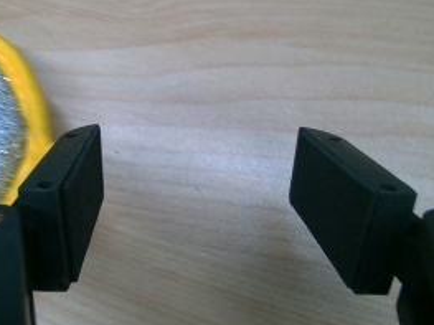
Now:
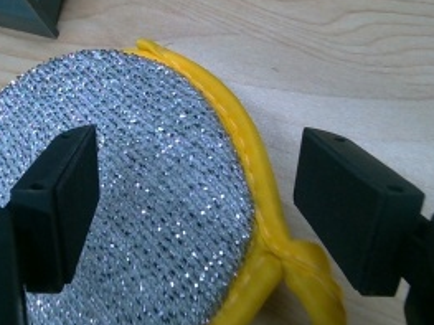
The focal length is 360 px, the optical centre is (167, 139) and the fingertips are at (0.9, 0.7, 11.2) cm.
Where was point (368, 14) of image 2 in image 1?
out of view
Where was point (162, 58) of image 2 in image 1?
out of view
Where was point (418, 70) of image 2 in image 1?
[185, 18]
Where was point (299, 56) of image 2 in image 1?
[91, 22]
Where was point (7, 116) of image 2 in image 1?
out of view
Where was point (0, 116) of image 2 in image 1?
out of view
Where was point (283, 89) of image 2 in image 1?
[78, 49]
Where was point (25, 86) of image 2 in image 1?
out of view
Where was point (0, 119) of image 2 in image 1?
out of view
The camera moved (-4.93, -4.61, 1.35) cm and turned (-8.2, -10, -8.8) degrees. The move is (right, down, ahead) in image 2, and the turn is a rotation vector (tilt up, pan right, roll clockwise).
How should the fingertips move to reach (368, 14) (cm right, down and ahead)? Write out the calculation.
In image 1: out of view, so can't triangulate
Estimated depth ~ 14.4 cm
Right of the camera = (x - centre x) * depth / focal length = (368 - 167) * 14.4 / 360 = 8.0 cm
Down from the camera = (y - centre y) * depth / focal length = (14 - 139) * 14.4 / 360 = -5.0 cm
From the fingertips = (right, down, depth) - fingertips = (8.0, -5.0, 14.4) - (0.9, 0.7, 11.2) = (7.1, -5.7, 3.2) cm
Would the fingertips close on that exact spot? no
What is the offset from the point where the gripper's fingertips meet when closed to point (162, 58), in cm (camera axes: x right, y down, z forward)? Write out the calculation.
In image 1: out of view, so can't triangulate
Estimated depth ~ 13.5 cm
Right of the camera = (x - centre x) * depth / focal length = (162 - 167) * 13.5 / 360 = -0.2 cm
Down from the camera = (y - centre y) * depth / focal length = (58 - 139) * 13.5 / 360 = -3.0 cm
From the fingertips = (right, down, depth) - fingertips = (-0.2, -3.0, 13.5) - (0.9, 0.7, 11.2) = (-1.1, -3.7, 2.3) cm
Would the fingertips close on that exact spot? no
